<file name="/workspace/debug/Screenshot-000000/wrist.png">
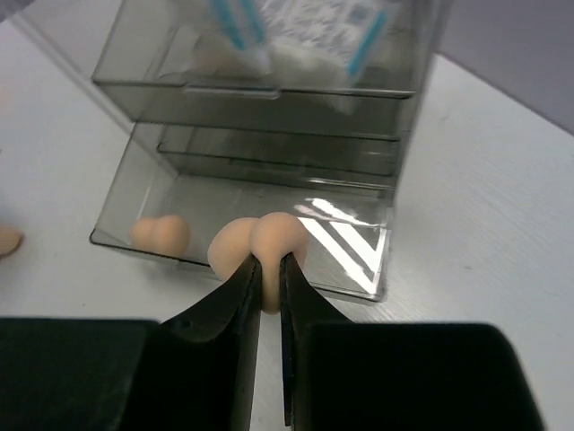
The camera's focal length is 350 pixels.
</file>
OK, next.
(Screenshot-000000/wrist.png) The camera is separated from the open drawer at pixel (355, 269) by 342 mm.
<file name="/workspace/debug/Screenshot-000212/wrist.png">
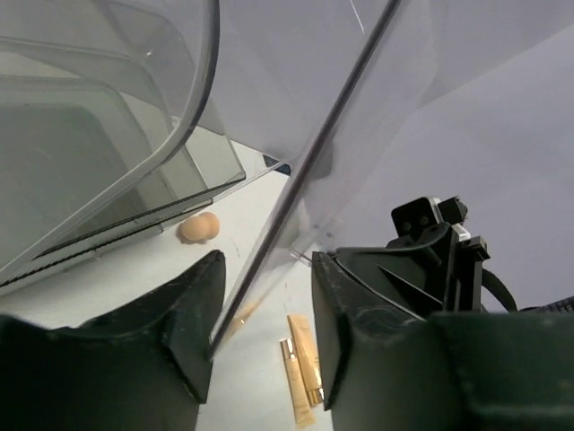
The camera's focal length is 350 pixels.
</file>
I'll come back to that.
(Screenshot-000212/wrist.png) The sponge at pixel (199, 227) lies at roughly 473 mm from the camera.
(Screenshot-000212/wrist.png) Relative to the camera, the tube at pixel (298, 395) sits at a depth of 531 mm.
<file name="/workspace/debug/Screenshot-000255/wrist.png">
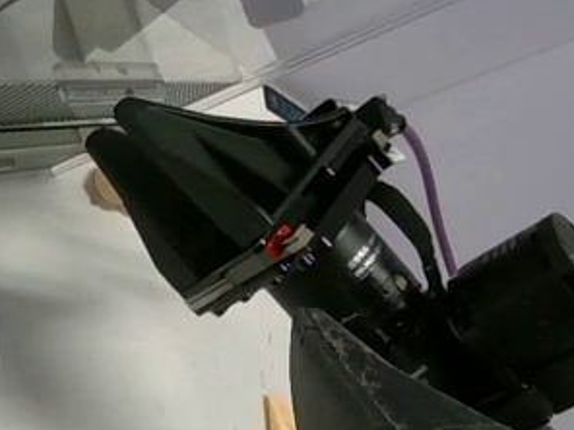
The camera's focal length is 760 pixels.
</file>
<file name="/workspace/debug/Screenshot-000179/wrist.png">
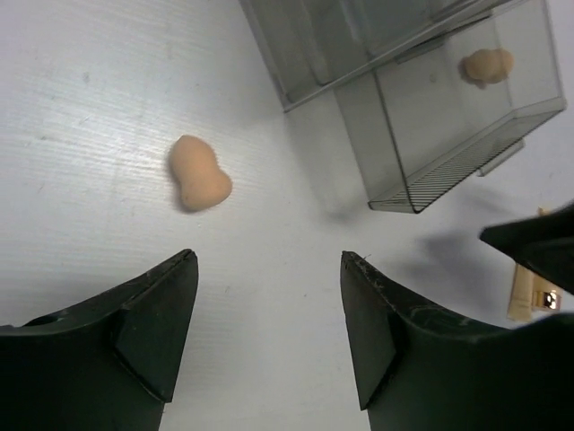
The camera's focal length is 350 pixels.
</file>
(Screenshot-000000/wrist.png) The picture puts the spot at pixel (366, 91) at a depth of 222 mm.
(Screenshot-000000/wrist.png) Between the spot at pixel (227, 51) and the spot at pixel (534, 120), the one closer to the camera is the spot at pixel (227, 51).
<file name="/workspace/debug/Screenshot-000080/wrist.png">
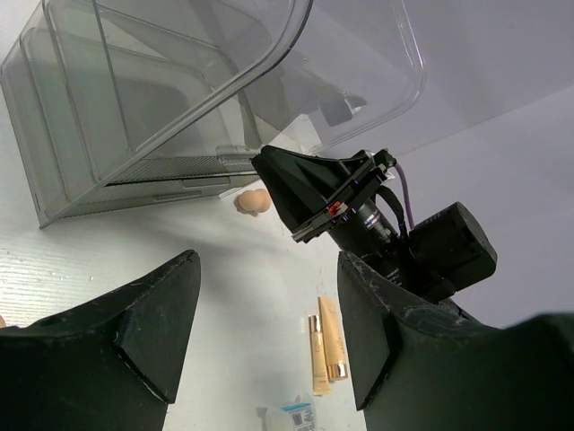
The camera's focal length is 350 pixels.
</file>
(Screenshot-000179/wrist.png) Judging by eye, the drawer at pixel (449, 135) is 418 mm from the camera.
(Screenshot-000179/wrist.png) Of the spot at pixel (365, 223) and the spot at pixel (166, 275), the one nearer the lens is the spot at pixel (166, 275).
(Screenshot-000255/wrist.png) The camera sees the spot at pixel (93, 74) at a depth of 326 mm.
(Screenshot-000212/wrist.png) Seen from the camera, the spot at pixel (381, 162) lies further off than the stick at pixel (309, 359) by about 219 mm.
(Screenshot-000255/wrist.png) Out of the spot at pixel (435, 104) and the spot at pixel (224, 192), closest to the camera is the spot at pixel (224, 192).
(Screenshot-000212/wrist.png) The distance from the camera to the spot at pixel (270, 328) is 553 mm.
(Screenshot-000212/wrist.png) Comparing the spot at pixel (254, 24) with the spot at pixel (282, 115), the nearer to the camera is the spot at pixel (254, 24).
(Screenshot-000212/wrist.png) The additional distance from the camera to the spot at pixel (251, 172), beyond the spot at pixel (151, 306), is 607 mm.
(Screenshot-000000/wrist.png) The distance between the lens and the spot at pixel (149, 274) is 378 mm.
